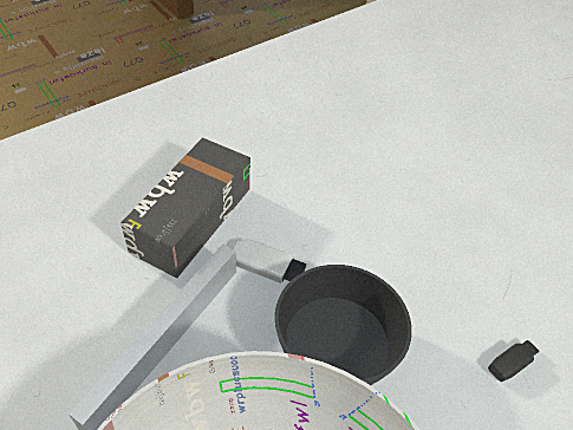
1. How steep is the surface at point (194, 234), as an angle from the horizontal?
90°
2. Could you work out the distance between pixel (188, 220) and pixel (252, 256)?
0.04 metres
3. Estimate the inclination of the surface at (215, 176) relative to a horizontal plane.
0°
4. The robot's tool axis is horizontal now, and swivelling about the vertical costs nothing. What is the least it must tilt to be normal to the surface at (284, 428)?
39°
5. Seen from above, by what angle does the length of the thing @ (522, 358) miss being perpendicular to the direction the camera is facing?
36°
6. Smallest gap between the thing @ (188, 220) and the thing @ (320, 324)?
0.06 metres
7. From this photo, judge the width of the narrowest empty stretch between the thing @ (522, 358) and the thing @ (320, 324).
0.05 metres
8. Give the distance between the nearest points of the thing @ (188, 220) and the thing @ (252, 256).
0.02 metres
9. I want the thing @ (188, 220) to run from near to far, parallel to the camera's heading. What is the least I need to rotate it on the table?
24°
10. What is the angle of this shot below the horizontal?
49°
